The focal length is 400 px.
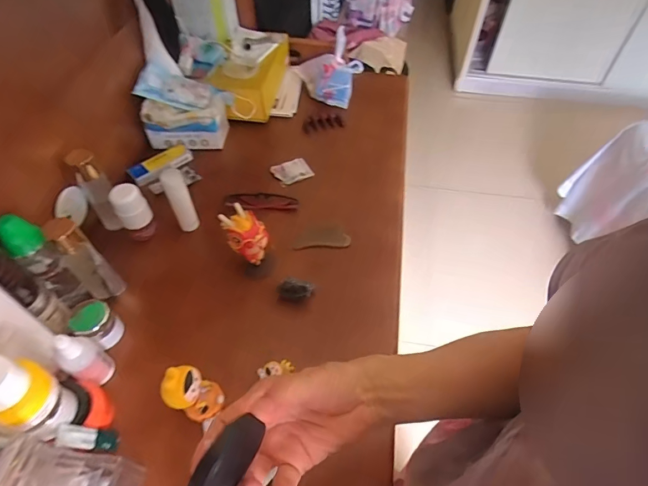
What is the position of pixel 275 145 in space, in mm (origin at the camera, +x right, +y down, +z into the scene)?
(-113, -226, 928)

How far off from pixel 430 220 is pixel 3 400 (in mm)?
1678

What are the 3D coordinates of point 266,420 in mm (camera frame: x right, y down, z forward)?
(-35, 108, 247)

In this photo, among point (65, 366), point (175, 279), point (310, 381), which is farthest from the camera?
point (175, 279)

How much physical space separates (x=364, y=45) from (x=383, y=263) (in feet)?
3.027

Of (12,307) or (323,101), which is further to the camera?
(323,101)

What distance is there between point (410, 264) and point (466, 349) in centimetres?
152.1

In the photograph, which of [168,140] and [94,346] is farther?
[168,140]

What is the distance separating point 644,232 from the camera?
0.850 feet

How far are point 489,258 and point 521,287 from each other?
0.208m

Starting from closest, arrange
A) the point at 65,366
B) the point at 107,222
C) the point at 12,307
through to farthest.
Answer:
the point at 12,307 < the point at 65,366 < the point at 107,222

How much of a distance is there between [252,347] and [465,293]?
58.36 inches

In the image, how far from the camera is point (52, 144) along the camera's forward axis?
67.9 cm

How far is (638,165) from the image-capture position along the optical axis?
132.6 cm

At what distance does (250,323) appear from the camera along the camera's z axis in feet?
2.132

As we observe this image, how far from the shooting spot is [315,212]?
910mm

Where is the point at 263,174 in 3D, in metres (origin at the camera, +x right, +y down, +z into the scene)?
(-0.130, -0.146, 0.856)

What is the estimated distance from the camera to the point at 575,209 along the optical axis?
158.2cm

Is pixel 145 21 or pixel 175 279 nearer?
pixel 175 279

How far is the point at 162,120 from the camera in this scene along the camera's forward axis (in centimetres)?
79.2

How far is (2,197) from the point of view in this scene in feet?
1.992

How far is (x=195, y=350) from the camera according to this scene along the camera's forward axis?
2.122 ft

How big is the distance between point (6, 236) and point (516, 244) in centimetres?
181.8
